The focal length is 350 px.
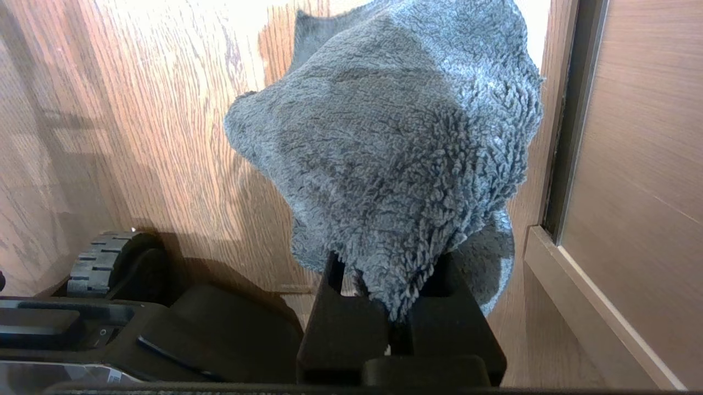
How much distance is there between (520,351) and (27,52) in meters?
0.81

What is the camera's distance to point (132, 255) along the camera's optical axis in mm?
464

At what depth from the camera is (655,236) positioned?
0.29 metres

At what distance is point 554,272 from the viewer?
428 millimetres

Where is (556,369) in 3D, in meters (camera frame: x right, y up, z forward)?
(0.332, -0.277, 0.580)

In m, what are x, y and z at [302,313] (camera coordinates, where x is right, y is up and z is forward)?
(-0.087, -0.187, 0.589)

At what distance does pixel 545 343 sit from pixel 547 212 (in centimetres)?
24.2

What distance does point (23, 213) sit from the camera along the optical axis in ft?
1.72

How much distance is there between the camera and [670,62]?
26.2cm

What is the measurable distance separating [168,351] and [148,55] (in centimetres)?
33.7

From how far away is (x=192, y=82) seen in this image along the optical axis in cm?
43.2

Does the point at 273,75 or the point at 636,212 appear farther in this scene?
the point at 273,75

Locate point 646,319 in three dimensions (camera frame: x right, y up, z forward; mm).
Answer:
(261, -106, 315)

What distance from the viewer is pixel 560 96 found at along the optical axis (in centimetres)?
39.6

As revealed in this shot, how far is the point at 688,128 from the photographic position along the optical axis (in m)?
0.25

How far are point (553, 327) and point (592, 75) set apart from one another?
0.37 m

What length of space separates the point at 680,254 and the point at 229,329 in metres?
0.47

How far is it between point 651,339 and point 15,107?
754 millimetres

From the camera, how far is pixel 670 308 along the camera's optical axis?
0.946ft

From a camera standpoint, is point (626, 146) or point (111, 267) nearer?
point (626, 146)
